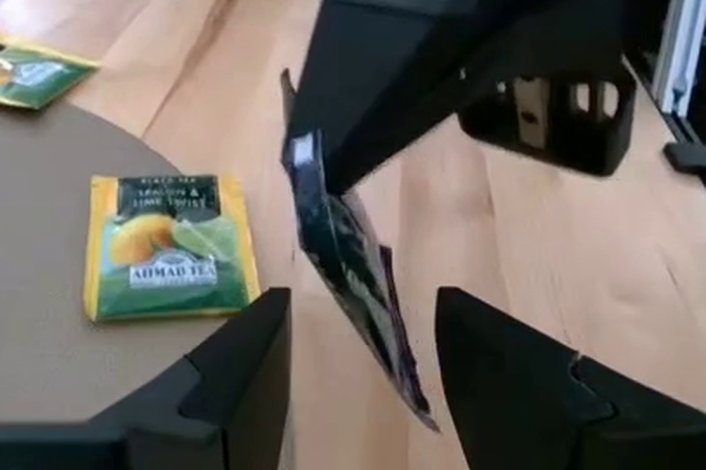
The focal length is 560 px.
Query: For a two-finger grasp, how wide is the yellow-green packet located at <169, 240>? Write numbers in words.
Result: Six centimetres.
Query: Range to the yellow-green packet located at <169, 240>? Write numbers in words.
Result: Twenty-three centimetres.
